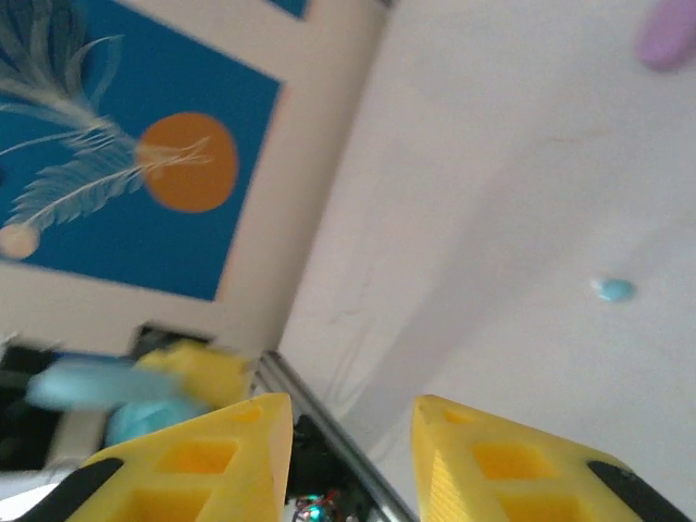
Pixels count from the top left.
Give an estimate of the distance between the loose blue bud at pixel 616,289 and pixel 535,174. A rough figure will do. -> It comes to 14 centimetres.
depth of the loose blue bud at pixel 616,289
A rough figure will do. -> It's roughly 34 centimetres from the lens.
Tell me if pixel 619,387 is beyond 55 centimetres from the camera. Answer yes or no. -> No
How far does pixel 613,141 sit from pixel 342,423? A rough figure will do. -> 46 centimetres
